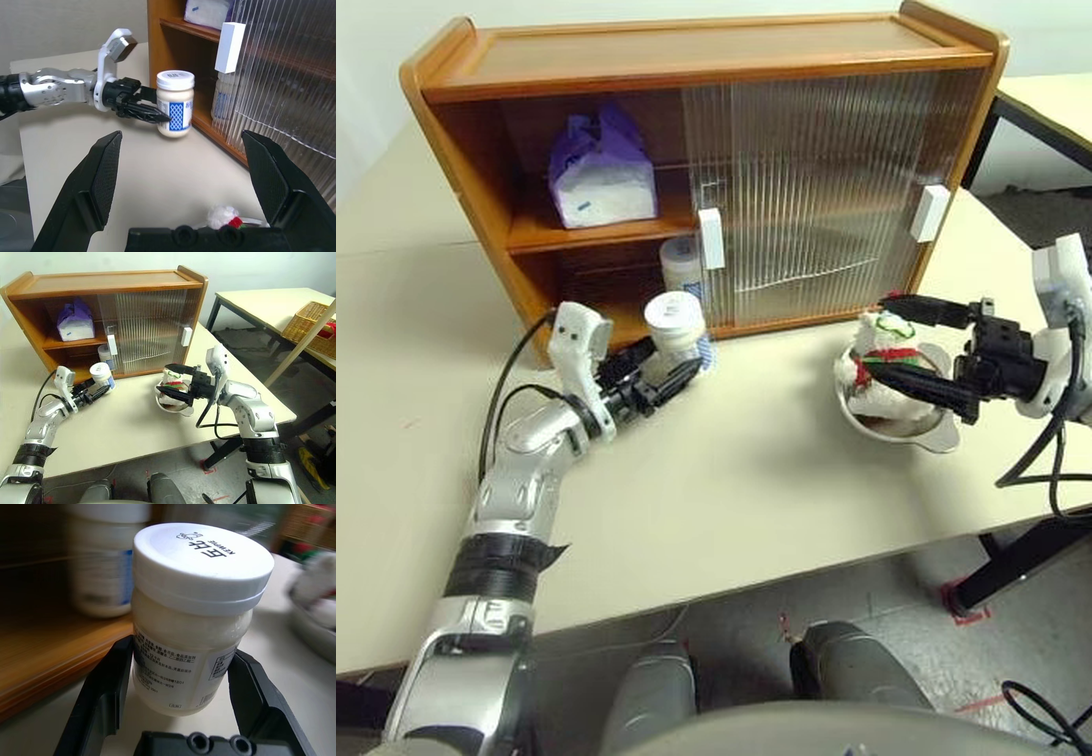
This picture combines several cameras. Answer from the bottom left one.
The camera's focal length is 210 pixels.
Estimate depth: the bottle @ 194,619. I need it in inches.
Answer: 2.7in
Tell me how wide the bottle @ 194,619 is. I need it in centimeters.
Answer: 4.6cm
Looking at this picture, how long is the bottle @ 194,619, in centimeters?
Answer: 9.0cm
